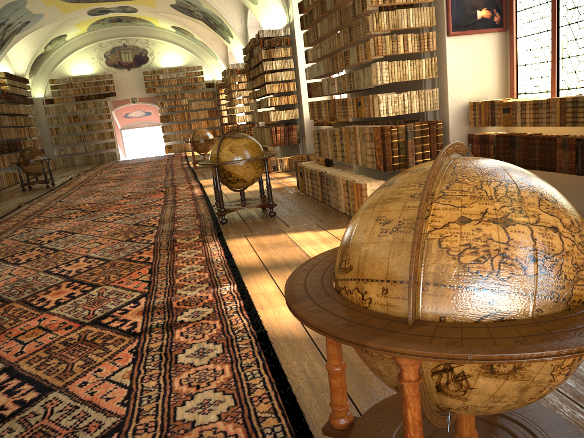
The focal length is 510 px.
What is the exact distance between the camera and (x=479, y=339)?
1.30 m

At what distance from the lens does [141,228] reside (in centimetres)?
828

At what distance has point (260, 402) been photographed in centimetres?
286

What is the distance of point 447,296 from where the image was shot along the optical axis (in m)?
1.43

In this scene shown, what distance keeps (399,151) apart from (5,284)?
509 cm

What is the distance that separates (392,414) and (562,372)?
93cm

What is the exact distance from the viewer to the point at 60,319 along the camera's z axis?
4.57 meters

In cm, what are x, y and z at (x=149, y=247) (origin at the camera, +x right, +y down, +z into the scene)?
(-196, 25, 692)

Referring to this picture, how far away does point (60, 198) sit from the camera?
45.0 feet

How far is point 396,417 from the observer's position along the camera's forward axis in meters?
2.25

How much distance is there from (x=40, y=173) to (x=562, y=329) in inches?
747

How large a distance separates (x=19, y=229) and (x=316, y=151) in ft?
19.3

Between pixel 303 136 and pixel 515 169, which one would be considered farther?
pixel 303 136

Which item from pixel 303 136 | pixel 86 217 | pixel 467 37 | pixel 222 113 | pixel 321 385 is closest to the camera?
pixel 321 385

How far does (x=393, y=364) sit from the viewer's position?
1.58 metres

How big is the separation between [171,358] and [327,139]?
6332 millimetres

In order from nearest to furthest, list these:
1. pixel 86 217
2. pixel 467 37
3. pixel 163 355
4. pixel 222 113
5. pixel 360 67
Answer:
pixel 163 355, pixel 467 37, pixel 360 67, pixel 86 217, pixel 222 113

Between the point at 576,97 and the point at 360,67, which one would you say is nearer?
the point at 576,97

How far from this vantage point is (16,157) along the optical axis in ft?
73.8

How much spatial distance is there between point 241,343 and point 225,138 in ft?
16.1

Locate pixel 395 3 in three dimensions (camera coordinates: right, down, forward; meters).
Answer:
(1.30, -2.84, 6.35)

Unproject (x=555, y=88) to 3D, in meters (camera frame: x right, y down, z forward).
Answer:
(3.09, -1.65, 5.94)

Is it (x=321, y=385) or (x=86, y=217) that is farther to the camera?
(x=86, y=217)
